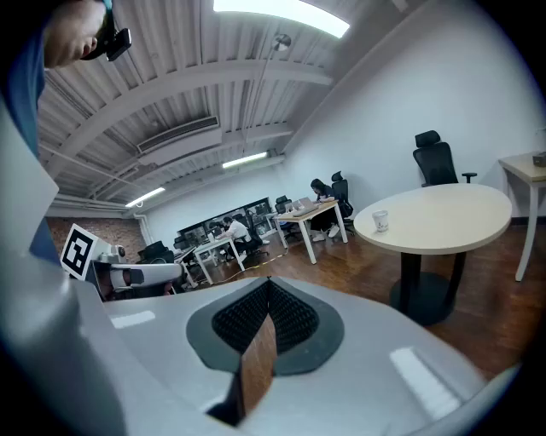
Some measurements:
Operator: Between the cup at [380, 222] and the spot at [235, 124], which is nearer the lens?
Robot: cup at [380, 222]
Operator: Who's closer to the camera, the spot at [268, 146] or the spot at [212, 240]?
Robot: spot at [212, 240]
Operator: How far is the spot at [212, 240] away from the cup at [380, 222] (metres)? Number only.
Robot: 2.32
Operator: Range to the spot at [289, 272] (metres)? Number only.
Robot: 1.67
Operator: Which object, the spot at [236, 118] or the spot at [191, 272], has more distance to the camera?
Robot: spot at [191, 272]
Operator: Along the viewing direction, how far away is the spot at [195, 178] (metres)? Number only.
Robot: 3.36
